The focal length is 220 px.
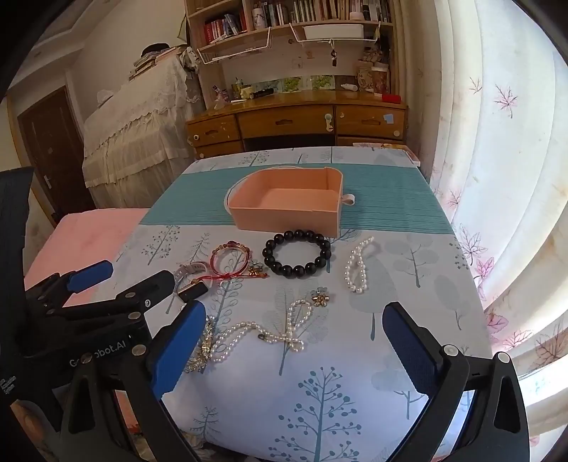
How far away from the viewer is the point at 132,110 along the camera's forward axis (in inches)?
39.94

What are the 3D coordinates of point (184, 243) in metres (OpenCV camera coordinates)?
(-0.196, -0.002, 0.359)

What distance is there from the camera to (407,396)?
0.512 ft

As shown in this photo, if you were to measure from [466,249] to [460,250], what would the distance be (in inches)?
8.80

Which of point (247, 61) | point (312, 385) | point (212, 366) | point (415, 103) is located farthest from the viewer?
point (247, 61)

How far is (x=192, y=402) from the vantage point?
0.174 m

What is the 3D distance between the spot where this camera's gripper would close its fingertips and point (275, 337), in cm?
11.8

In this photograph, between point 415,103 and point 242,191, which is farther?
point 415,103

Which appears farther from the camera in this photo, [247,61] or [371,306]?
[247,61]

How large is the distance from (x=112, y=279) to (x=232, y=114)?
98.3cm

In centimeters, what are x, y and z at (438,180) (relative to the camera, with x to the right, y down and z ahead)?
(47.9, -21.1, 58.5)

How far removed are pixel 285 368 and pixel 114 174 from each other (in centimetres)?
192.5

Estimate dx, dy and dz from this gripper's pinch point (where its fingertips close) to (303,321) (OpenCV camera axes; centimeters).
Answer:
(1.0, 5.0, 10.7)

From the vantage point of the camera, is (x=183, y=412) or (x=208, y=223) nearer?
(x=183, y=412)

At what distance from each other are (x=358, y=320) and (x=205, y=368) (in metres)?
0.182

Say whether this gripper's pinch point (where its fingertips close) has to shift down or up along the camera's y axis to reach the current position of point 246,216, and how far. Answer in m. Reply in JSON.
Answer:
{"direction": "up", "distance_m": 0.079}

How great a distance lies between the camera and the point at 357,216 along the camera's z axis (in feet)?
1.136

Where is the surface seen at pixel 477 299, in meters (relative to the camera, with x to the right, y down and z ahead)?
(0.245, 0.073, 0.207)

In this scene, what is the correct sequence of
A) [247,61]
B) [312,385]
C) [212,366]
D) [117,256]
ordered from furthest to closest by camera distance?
1. [247,61]
2. [117,256]
3. [212,366]
4. [312,385]

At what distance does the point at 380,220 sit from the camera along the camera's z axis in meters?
0.334

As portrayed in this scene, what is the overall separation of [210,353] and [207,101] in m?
1.493

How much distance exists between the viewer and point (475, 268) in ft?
1.282

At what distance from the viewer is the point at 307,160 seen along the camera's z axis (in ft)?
1.701

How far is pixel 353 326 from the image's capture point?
0.732ft

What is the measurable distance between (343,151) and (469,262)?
0.442 m

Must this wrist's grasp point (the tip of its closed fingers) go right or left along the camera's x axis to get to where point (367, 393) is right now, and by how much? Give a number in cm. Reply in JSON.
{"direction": "right", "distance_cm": 7.2}

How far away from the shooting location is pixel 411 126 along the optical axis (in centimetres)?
81.9
